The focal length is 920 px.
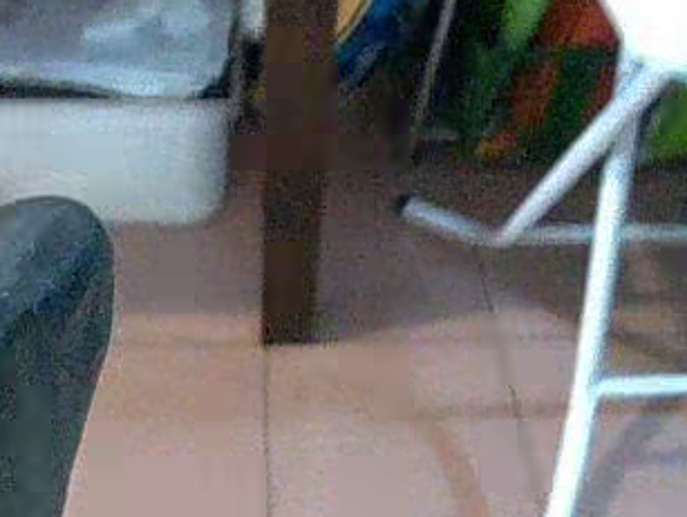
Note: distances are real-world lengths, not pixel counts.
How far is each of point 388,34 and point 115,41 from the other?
0.317 metres

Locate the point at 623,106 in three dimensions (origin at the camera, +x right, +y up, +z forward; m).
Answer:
(0.232, 0.126, 0.753)

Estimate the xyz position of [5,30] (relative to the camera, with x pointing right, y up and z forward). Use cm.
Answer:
(-38.6, 26.1, 103.0)

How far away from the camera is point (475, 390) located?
3.437ft

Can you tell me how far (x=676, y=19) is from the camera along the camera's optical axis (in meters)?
0.287

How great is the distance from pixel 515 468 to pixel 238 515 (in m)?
0.294

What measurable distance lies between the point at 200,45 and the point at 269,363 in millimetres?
376

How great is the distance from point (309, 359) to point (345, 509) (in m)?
0.190

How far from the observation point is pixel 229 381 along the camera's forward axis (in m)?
1.033

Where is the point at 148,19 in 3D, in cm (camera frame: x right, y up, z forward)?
(-22.9, 28.1, 105.8)

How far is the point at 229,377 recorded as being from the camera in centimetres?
103.8

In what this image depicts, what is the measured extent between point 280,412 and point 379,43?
447 mm

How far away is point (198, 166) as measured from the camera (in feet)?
3.711

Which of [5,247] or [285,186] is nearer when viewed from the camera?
[5,247]

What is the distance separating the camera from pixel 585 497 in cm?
96.1

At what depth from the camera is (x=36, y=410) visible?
0.079 m

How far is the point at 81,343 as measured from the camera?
3.57 inches

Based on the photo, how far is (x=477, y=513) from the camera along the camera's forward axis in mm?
942

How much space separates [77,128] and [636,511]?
0.747m
